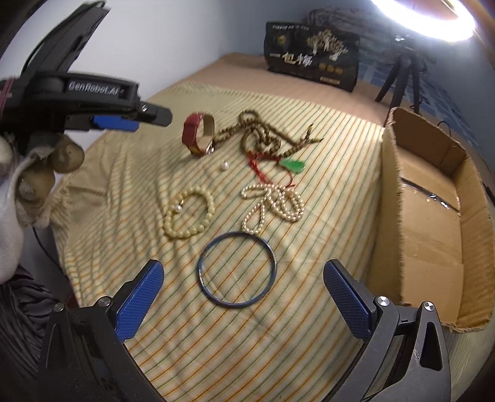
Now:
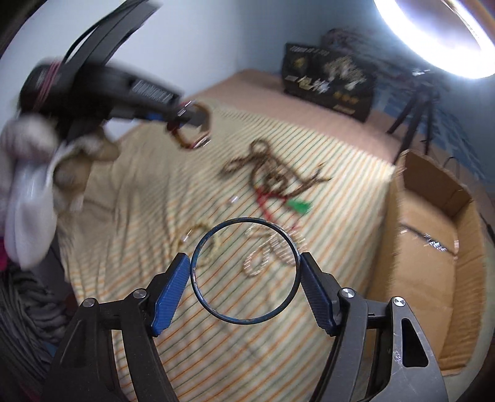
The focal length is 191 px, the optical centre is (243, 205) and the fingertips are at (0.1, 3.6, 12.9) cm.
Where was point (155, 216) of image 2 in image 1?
[147, 192]
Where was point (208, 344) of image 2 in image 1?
[210, 316]
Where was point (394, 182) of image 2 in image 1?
[386, 139]
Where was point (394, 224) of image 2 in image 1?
[392, 179]
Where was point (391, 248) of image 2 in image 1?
[393, 203]
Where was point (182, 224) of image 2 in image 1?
[175, 195]
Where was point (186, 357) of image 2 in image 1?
[187, 335]
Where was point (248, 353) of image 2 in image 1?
[254, 323]
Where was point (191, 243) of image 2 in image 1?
[185, 211]
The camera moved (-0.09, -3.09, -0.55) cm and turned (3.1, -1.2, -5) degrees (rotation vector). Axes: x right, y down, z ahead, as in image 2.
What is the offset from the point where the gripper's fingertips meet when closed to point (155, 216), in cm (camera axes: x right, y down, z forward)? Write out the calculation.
In image 1: (147, 192)
Lens distortion: too large to triangulate
Estimated depth ≈ 23.4 cm
Right of the camera ≈ -11.7 cm
Down from the camera ≈ 1.5 cm
Offset = (right, down, depth) - fingertips = (-11.7, 1.5, 23.4) - (0.1, 3.6, 12.9) = (-11.8, -2.1, 10.5) cm
If I closed now, would that point be between the fingertips? no
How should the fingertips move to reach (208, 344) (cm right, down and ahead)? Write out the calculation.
In image 1: (210, 316)
Lens distortion: too large to triangulate
Estimated depth ≈ 14.1 cm
Right of the camera ≈ -3.3 cm
Down from the camera ≈ 13.0 cm
Offset = (right, down, depth) - fingertips = (-3.3, 13.0, 14.1) - (0.1, 3.6, 12.9) = (-3.4, 9.4, 1.2) cm
If I closed now, would that point be between the fingertips? no
